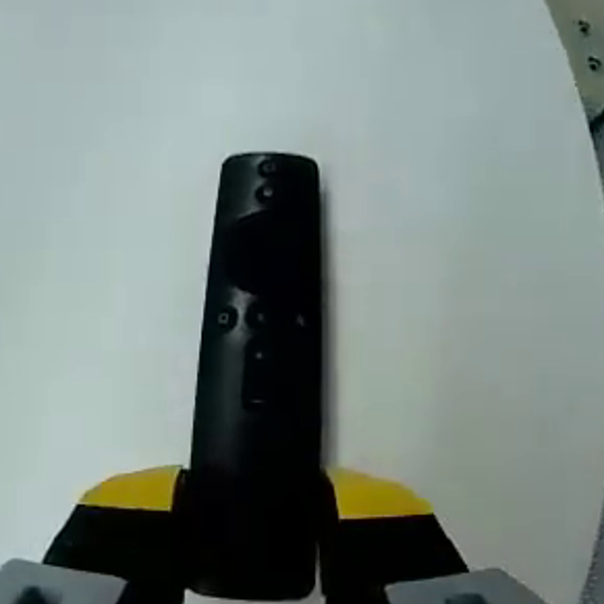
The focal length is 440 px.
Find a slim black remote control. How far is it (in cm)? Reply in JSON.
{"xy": [250, 501], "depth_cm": 9.9}
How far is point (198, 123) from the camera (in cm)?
19.4
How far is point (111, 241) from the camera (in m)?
0.170
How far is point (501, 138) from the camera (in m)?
0.183
